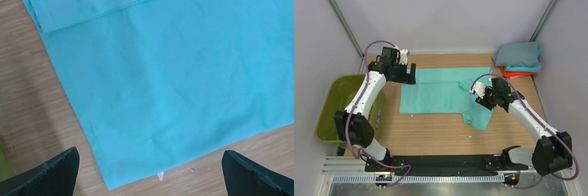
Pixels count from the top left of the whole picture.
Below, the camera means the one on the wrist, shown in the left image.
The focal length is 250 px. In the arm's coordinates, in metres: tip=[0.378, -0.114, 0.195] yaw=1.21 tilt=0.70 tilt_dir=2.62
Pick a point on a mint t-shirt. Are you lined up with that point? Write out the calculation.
Mint t-shirt: at (208, 65)
Spot straight below the gripper: (134, 111)
Gap right in the picture ~ 0.096 m
Gap up in the picture ~ 0.059 m
Picture right, in the arm's axes = (cos(yaw), sin(yaw)) = (cos(1.21), sin(1.21)) = (0.353, 0.936)
Picture up, in the arm's axes = (-sin(yaw), cos(yaw)) = (-0.936, 0.353)
Move = gap right * picture right + gap up * picture up = 0.096 * (0.353, 0.936) + 0.059 * (-0.936, 0.353) = (-0.021, 0.111) m
Goal = tip + move = (0.378, -0.114) + (-0.021, 0.111) = (0.357, -0.003) m
Distance to move = sqrt((-0.021)**2 + 0.111**2) = 0.113 m
Lined up (within 0.02 m)? 0.113 >= 0.02, so no
